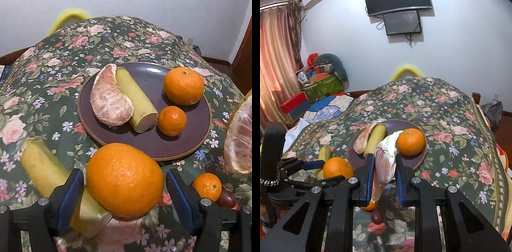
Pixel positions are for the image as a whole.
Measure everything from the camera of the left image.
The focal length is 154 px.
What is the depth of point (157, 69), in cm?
26.4
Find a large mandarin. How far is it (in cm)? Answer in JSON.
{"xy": [184, 86], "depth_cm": 19.5}
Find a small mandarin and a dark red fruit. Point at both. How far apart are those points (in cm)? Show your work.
Small mandarin: pixel (172, 120), depth ≈ 17.0 cm
Dark red fruit: pixel (227, 199), depth ≈ 12.6 cm
Difference in the image plane ≈ 10.3 cm
Depth difference = 17.0 - 12.6 = 4.4 cm
Distance = √(difference in the image plane² + depth difference²) = √(10.3² + 4.4²) = 11.2 cm
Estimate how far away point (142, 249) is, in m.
0.10
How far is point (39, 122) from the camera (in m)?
0.18
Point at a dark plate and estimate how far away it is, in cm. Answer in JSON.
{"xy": [147, 145], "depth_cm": 17.9}
